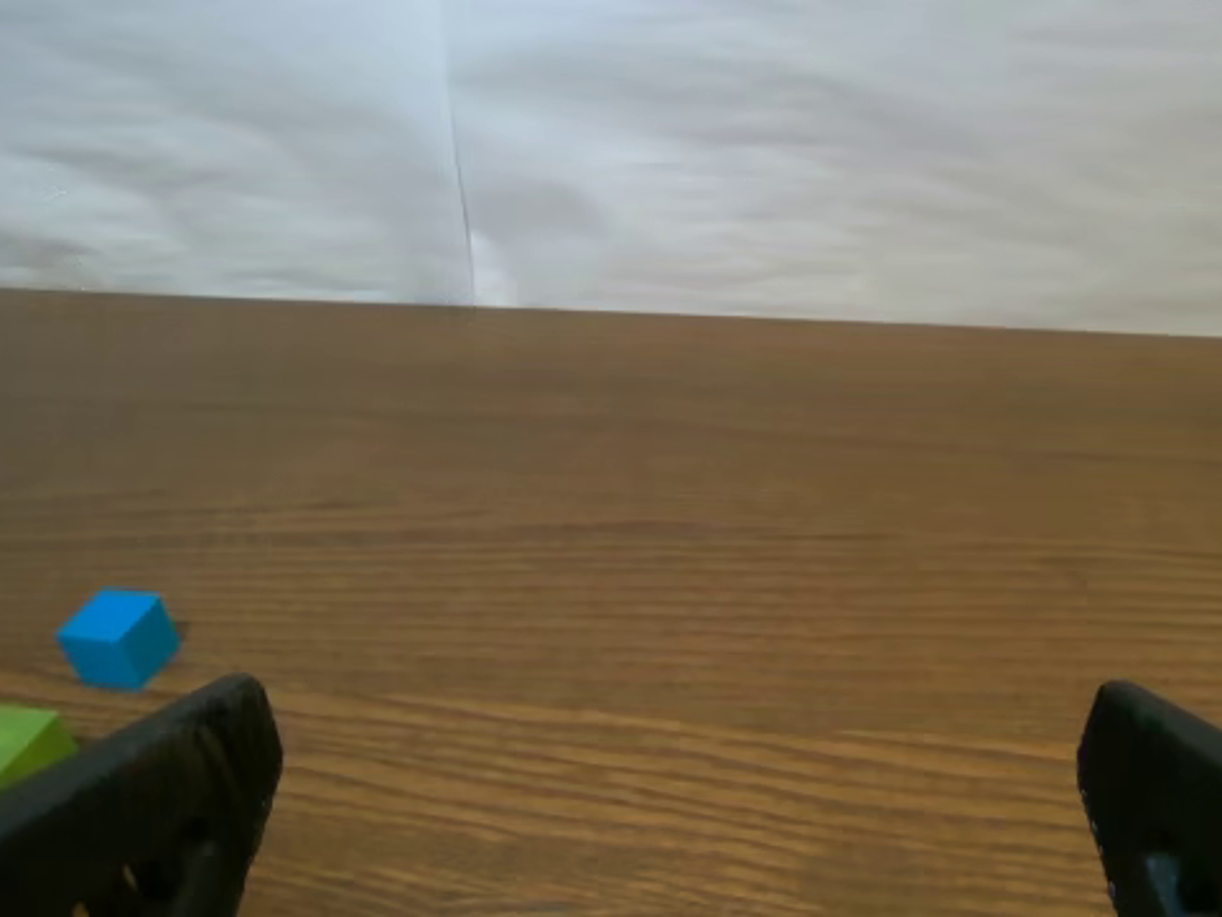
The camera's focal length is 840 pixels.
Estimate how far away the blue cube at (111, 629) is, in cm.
33.4
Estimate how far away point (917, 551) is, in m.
0.399
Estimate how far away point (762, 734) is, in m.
0.308
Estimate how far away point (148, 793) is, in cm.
7.8
